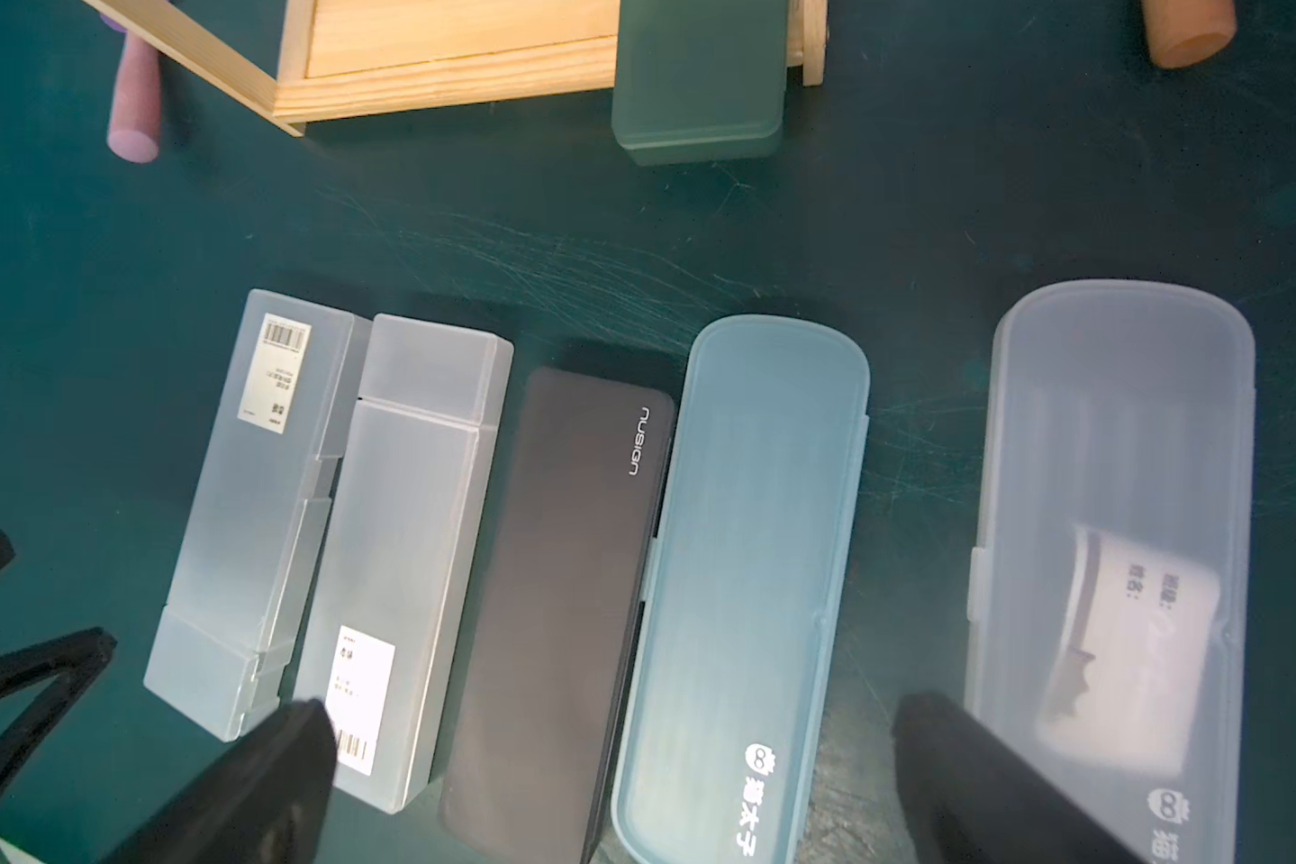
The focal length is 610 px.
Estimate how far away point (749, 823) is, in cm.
23.5
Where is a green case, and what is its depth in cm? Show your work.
Position in the image: (700, 83)
Endpoints: (619, 21), (788, 28)
Size in the image = sqrt((788 - 619)^2 + (28 - 21)^2) = 169 px
Physical size ≈ 7.0 cm
Distance = focal length * physical size / size in the image = 610 * 7.0 / 169 = 25.3 cm
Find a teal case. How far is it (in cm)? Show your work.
Position in the image: (747, 556)
Endpoints: (645, 594), (835, 624)
Size in the image = sqrt((835 - 645)^2 + (624 - 594)^2) = 192 px
Physical size ≈ 7.6 cm
Distance = focal length * physical size / size in the image = 610 * 7.6 / 192 = 24.1 cm
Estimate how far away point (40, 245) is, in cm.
43.7
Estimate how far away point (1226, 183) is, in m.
0.23
